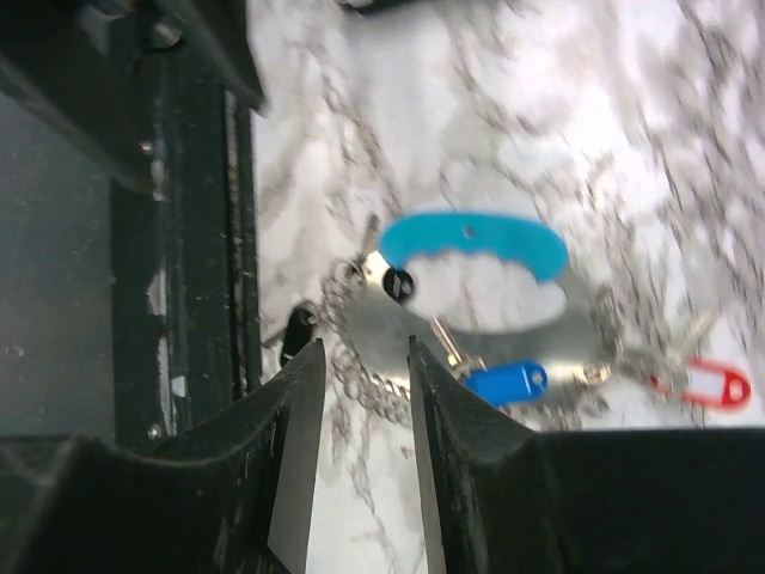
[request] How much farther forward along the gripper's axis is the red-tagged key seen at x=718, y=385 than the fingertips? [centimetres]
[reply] 3.6 cm.
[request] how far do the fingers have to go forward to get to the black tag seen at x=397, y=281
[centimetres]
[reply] 12.2 cm.
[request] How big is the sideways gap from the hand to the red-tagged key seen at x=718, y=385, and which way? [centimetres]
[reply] Right 18.1 cm.
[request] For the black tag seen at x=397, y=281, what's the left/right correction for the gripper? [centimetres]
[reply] Right 1.5 cm.
